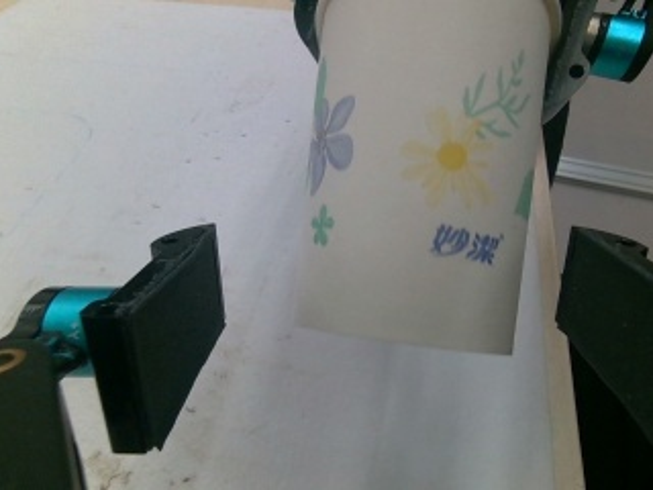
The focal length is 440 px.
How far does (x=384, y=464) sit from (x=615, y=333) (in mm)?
123

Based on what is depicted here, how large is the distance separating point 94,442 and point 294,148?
0.658 feet

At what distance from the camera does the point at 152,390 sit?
75 millimetres

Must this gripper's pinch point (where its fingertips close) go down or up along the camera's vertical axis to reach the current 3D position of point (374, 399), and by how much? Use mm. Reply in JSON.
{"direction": "down", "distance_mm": 61}

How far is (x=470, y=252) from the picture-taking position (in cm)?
8.8

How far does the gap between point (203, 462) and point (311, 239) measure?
0.427 feet

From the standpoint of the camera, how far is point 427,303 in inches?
3.44

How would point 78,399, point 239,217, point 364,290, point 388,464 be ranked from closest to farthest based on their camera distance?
point 364,290, point 388,464, point 78,399, point 239,217

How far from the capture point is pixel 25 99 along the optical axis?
0.354 m

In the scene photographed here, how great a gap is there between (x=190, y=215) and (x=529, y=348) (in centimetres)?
19.9

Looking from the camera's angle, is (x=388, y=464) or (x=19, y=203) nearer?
(x=388, y=464)

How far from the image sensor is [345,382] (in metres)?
0.198

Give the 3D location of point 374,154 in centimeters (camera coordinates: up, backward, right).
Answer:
(1.9, -9.0, 1.0)

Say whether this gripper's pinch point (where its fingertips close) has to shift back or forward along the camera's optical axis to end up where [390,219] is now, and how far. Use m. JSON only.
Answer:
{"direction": "back", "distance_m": 0.023}

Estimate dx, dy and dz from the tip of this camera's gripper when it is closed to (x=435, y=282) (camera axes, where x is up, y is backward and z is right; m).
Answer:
(-0.002, 0.024, 0.005)

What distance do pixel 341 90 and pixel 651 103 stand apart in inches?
54.32

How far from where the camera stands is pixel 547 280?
226mm

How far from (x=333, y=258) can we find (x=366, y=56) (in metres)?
0.043

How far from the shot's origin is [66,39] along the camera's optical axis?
0.414m

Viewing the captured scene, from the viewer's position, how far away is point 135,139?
1.036 feet

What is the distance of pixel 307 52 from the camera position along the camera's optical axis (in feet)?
1.251

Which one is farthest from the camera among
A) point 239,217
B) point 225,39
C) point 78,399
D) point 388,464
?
point 225,39

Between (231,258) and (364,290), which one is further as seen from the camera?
(231,258)

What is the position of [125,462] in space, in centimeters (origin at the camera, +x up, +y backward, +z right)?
(-8.8, -18.3, -8.1)

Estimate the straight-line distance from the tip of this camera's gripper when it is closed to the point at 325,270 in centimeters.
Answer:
2.4

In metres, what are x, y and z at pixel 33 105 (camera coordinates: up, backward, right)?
(0.107, -0.348, -0.224)
